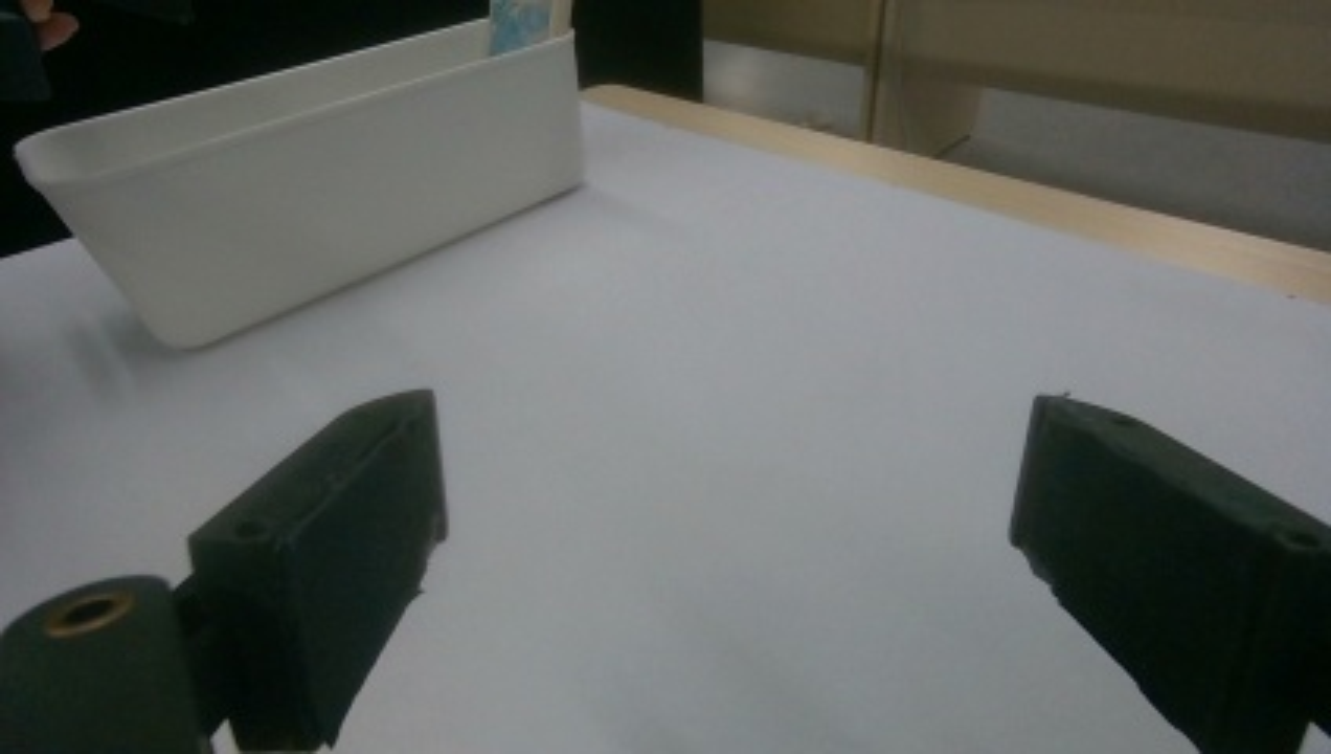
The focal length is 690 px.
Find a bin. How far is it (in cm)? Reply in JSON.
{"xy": [315, 190], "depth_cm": 34.4}
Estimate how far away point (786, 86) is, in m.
2.550
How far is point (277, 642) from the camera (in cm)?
6.1
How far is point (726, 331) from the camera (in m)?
0.319
